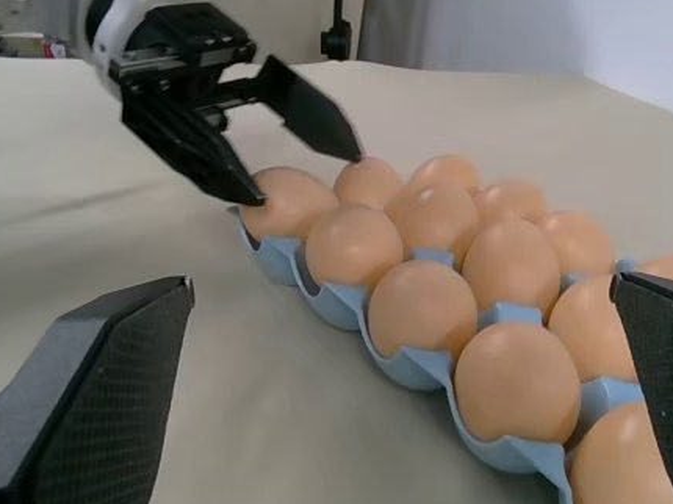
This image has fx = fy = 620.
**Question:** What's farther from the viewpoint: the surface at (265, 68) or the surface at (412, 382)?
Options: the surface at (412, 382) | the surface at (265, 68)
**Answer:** the surface at (265, 68)

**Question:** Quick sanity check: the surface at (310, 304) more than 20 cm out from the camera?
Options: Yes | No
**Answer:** Yes

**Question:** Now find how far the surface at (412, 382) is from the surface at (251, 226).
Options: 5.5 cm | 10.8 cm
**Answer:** 10.8 cm

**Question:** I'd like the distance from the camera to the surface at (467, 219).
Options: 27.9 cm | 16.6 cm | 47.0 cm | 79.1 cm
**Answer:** 27.9 cm

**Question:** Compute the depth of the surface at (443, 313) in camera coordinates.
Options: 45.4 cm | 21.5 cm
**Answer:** 21.5 cm

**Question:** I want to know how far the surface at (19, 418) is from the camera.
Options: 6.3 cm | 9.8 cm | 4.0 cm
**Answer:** 6.3 cm

